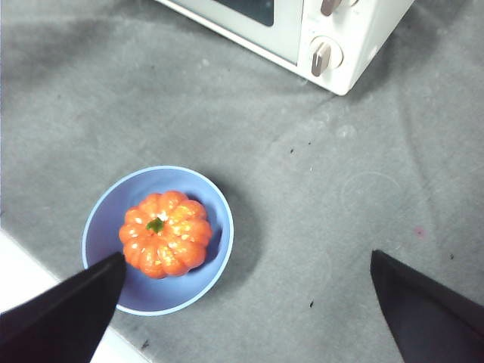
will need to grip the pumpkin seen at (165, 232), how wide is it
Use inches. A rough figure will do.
3 in
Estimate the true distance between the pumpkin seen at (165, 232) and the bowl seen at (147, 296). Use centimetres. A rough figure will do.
6 cm
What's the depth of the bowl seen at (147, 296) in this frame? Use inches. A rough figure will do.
12 in
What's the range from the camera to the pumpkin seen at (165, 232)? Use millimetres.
302 mm
